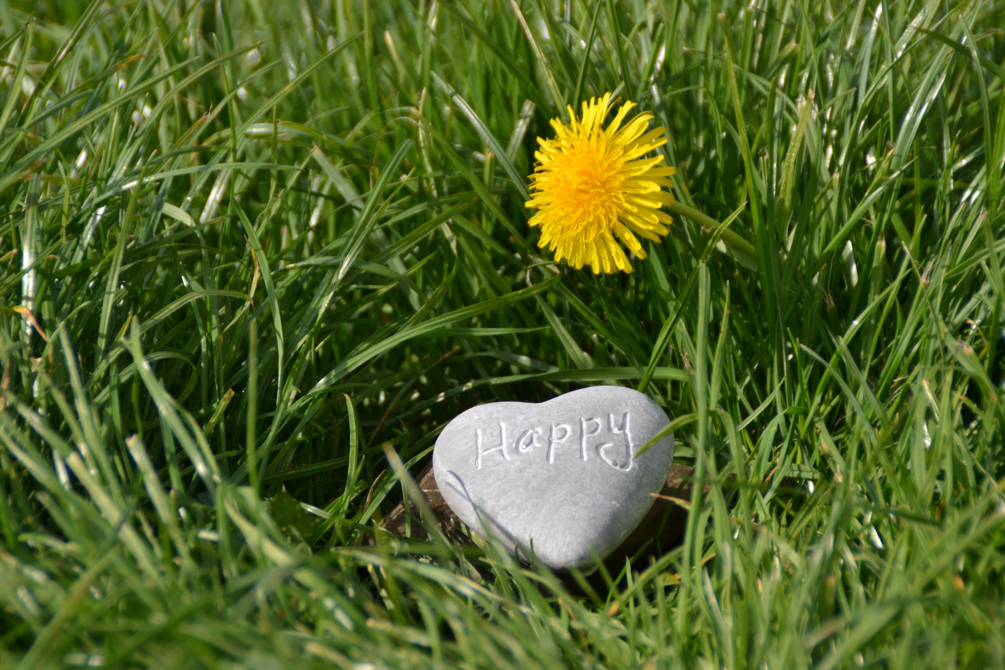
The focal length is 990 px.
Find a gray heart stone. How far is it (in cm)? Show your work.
Pixel: (556, 472)
Edge pixels: (437, 482), (672, 458)
Size in pixels = sqrt((672 - 437)^2 + (482 - 458)^2) = 236 px
Physical size ≈ 5.3 cm
Depth = focal length * physical size / size in pixels = 990 * 5.3 / 236 = 22.2 cm
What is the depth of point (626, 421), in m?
0.231
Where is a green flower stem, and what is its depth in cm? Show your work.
Pixel: (715, 226)
Edge pixels: (673, 202), (756, 256)
Size in pixels = sqrt((756 - 673)^2 + (256 - 202)^2) = 99 px
Physical size ≈ 2.3 cm
Depth = focal length * physical size / size in pixels = 990 * 2.3 / 99 = 23.0 cm
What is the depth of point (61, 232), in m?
0.241
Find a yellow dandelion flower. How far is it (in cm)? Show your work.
Pixel: (599, 188)
Edge pixels: (587, 264), (609, 94)
Size in pixels = sqrt((609 - 587)^2 + (264 - 94)^2) = 171 px
Physical size ≈ 3.9 cm
Depth = focal length * physical size / size in pixels = 990 * 3.9 / 171 = 22.6 cm
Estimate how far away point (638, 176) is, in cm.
22.0
